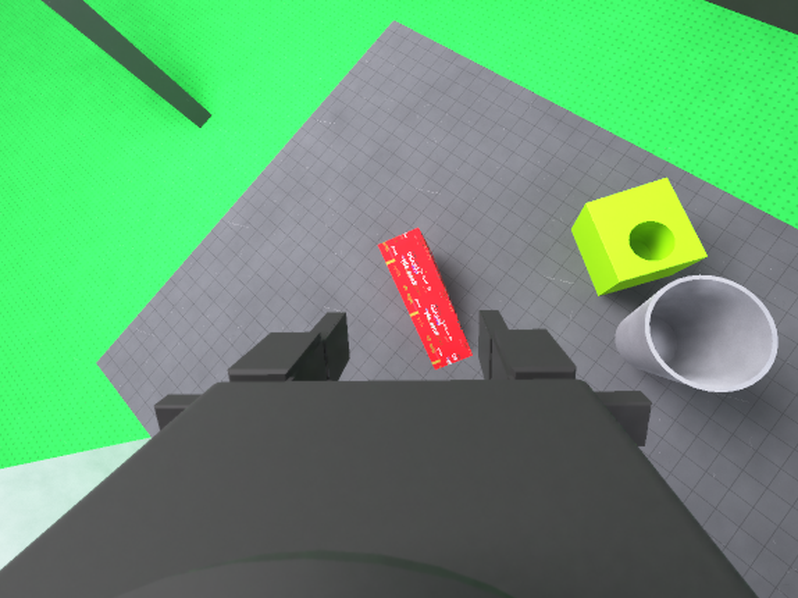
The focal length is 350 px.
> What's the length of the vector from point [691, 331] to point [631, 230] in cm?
About 10.3 centimetres.
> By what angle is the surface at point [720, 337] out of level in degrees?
About 83°.
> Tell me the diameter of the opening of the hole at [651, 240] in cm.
About 3.6 centimetres.
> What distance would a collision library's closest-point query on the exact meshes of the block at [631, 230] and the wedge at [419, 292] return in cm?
About 14.1 centimetres.
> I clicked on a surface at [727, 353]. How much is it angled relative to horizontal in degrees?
About 83°.
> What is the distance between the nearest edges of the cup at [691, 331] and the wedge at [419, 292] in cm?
About 13.9 centimetres.
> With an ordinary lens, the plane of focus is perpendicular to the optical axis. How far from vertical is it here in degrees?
About 71°.
